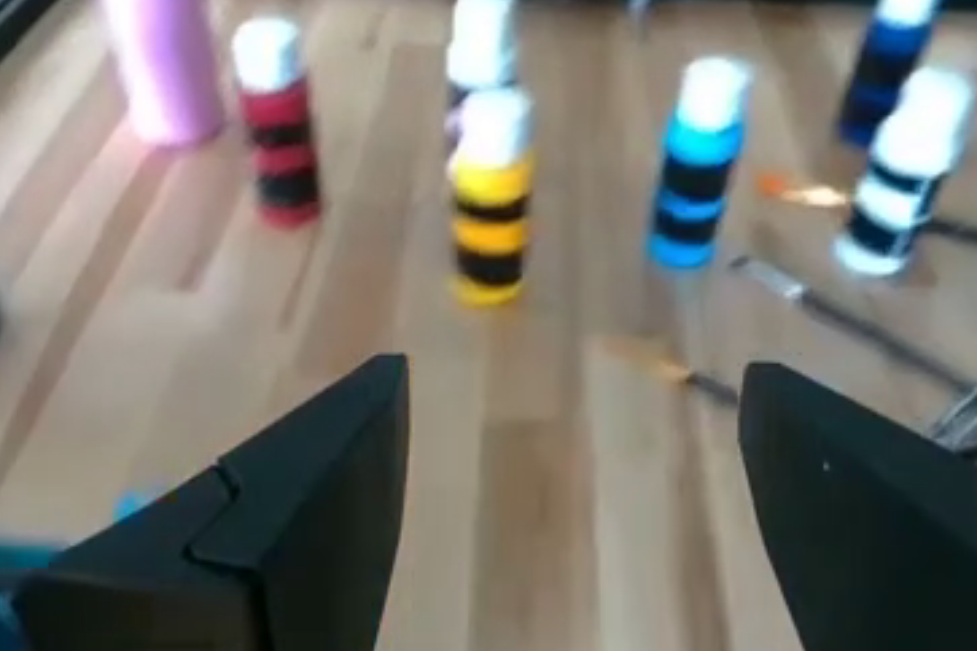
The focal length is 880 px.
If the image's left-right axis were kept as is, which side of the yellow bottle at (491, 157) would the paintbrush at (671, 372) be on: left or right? right
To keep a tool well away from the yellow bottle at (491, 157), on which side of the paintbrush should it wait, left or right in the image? right
